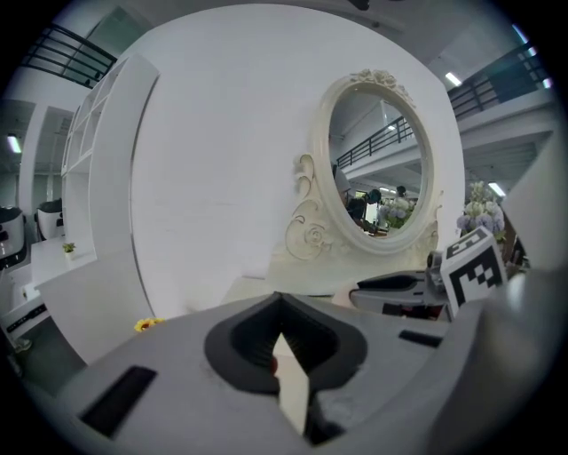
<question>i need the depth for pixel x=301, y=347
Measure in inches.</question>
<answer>3 in</answer>
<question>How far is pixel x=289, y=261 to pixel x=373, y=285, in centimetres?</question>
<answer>25 cm</answer>
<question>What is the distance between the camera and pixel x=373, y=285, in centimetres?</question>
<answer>18 cm</answer>
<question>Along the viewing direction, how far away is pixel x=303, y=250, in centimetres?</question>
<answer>39 cm</answer>
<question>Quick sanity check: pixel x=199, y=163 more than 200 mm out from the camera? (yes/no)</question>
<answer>Yes</answer>
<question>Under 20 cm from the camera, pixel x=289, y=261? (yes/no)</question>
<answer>No</answer>
